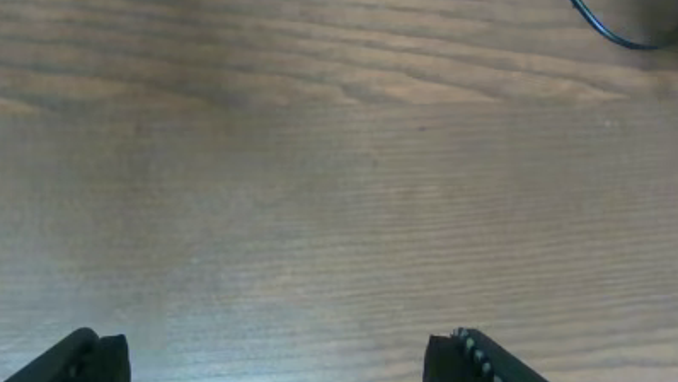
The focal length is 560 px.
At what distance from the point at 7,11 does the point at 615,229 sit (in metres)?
0.386

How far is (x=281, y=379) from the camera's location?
0.951 ft

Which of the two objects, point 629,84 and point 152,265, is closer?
point 152,265

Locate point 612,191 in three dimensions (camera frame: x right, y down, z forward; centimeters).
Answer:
(17.7, 0.0, 38.1)

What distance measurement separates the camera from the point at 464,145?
349 millimetres

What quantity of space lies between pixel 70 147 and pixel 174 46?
79mm

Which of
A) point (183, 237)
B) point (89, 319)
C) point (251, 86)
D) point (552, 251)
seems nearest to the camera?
point (89, 319)

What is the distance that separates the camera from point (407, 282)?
322 millimetres

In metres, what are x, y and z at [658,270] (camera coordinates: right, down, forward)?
(0.205, 0.051, 0.382)

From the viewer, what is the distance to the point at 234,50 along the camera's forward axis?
1.017 feet

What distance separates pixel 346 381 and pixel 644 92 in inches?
11.33

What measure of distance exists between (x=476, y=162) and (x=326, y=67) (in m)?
0.109

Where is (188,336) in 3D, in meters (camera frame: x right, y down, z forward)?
(-0.077, 0.074, 0.277)

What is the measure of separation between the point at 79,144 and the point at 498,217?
0.805 feet

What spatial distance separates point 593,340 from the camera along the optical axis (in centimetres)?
35.6

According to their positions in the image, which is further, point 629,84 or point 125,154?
point 629,84

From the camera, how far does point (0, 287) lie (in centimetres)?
25.1

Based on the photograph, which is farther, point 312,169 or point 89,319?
point 312,169

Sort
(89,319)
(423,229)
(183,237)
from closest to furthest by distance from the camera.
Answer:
1. (89,319)
2. (183,237)
3. (423,229)

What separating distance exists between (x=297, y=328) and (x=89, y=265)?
11.2cm

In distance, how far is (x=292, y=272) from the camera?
30.1cm

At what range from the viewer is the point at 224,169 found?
0.297 m

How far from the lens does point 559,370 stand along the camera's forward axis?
13.58 inches
